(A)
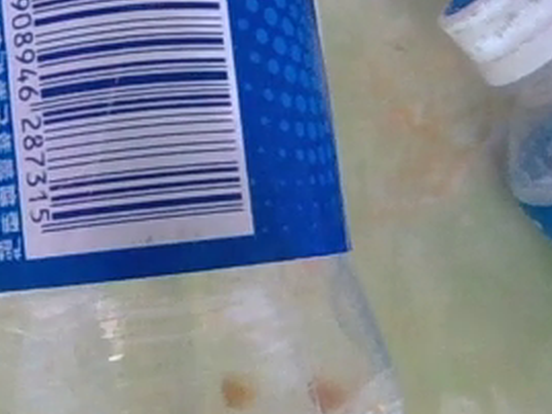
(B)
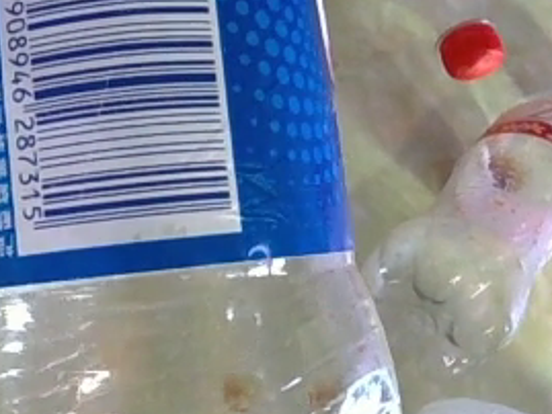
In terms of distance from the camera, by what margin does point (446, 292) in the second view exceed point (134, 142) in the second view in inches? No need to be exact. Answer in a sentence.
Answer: Seen from the camera, point (446, 292) in the second view lies further off than point (134, 142) in the second view by about 9 in.
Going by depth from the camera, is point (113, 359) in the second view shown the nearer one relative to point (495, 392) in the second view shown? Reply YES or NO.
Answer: YES.
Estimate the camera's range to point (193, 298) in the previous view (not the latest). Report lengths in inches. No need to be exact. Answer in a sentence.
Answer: The estimated depth of point (193, 298) in the previous view (not the latest) from the camera is 3 in.
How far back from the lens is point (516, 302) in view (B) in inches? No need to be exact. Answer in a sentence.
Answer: From where the picture was taken, point (516, 302) in view (B) is about 13 in away.
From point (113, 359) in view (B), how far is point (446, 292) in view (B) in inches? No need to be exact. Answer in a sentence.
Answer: The real-world distance between point (113, 359) in view (B) and point (446, 292) in view (B) is approximately 10 in.
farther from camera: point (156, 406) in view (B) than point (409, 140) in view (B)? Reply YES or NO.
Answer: NO.
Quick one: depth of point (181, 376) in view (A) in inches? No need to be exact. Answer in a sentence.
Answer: In camera coordinates, point (181, 376) in view (A) has a depth of 3 in.
